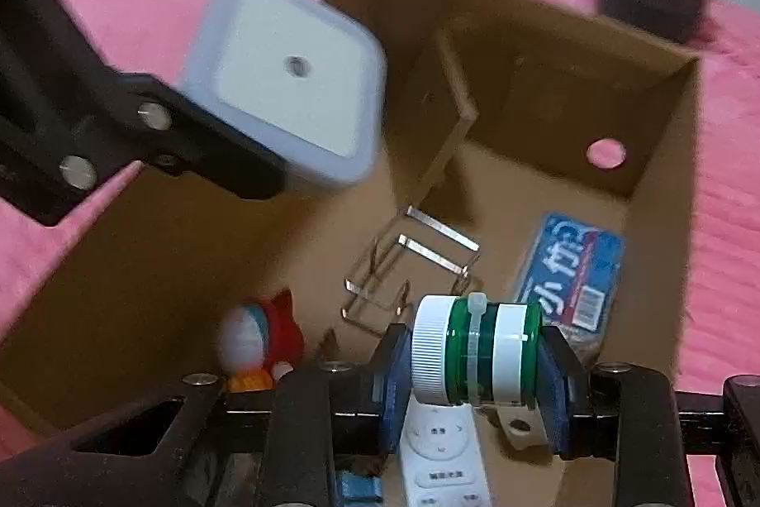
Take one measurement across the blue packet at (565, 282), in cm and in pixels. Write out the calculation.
True size ~ 5.2 cm
Opposite edges: (524, 267), (611, 299)
Size in the image = sqrt((611 - 524)**2 + (299 - 267)**2) = 93 px
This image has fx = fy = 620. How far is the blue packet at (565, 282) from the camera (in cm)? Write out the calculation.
Depth = focal length * true size / size in the image = 620 * 5.2 / 93 = 34.7 cm
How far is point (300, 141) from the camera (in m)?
0.170
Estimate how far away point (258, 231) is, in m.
0.331
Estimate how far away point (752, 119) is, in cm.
55.2
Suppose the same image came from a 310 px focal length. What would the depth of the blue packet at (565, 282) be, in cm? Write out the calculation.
Depth = focal length * true size / size in the image = 310 * 5.2 / 93 = 17.3 cm
